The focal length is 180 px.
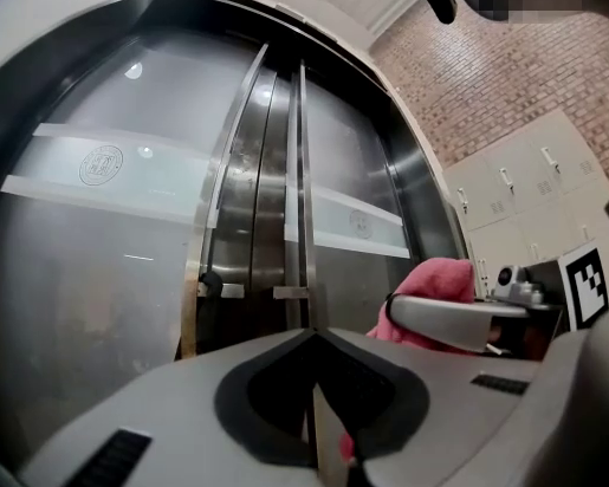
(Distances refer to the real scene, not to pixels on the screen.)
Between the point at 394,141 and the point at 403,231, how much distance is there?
0.681 meters

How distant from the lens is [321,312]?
0.495 m

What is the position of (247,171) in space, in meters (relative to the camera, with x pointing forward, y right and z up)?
(0.470, -0.160, 0.202)

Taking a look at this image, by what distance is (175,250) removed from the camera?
337 millimetres

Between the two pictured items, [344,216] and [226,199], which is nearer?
[226,199]

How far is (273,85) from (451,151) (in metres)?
1.484

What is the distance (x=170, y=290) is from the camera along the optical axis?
0.311m

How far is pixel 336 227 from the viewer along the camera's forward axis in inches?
24.55

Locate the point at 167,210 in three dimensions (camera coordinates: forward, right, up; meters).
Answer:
(0.346, -0.313, 0.074)

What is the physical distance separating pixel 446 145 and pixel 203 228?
1.880 meters

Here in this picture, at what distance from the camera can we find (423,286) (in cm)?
12.4

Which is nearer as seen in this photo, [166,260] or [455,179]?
[166,260]

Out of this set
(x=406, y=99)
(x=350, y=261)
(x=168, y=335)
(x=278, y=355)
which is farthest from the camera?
(x=406, y=99)

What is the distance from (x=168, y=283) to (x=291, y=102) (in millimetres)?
843

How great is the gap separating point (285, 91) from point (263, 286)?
2.896ft

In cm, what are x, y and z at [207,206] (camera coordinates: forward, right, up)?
(30.9, -18.3, 7.0)

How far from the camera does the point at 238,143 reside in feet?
1.571

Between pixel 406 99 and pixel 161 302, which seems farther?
pixel 406 99

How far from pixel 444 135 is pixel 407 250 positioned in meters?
1.299

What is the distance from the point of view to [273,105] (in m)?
0.620

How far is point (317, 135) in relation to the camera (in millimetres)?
738

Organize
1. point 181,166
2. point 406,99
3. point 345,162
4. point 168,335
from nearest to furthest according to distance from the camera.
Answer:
point 168,335 < point 181,166 < point 345,162 < point 406,99

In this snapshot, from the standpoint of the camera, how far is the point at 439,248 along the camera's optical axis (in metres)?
0.784
